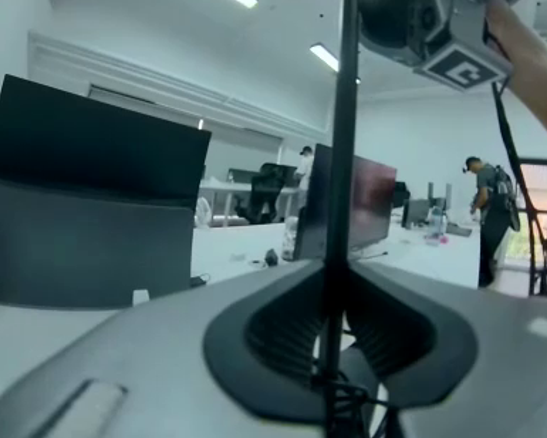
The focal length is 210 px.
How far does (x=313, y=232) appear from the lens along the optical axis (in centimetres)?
64.9

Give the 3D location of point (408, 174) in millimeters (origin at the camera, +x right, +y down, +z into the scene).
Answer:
(2407, -721, 3283)

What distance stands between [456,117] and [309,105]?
312.1 centimetres

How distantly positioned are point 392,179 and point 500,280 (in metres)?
2.999

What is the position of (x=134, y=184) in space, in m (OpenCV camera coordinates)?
(-0.420, -0.083, 0.617)

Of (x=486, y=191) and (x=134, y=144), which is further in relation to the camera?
(x=486, y=191)

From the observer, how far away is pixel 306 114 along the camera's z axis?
4.325 metres

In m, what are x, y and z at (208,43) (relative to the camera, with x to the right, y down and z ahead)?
(-1.243, -2.730, 2.784)

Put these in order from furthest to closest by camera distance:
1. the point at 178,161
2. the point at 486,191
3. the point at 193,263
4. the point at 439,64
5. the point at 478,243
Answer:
the point at 486,191 → the point at 478,243 → the point at 193,263 → the point at 178,161 → the point at 439,64

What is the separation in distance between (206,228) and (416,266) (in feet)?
3.684

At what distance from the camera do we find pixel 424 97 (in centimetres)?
284.3

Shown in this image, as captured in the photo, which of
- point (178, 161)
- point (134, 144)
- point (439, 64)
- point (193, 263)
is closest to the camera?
point (439, 64)

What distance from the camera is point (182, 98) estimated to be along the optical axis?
118.47 inches

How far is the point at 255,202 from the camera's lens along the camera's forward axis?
9.954 ft

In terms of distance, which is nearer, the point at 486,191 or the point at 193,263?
the point at 193,263

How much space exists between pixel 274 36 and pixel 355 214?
350.8 centimetres

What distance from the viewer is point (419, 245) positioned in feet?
3.936

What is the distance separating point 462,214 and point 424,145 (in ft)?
5.916

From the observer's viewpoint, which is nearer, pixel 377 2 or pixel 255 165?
pixel 377 2

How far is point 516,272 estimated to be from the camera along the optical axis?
211.5 centimetres

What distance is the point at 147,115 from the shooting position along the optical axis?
550mm

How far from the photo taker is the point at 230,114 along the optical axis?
350.5cm

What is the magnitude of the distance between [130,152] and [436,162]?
3990 mm
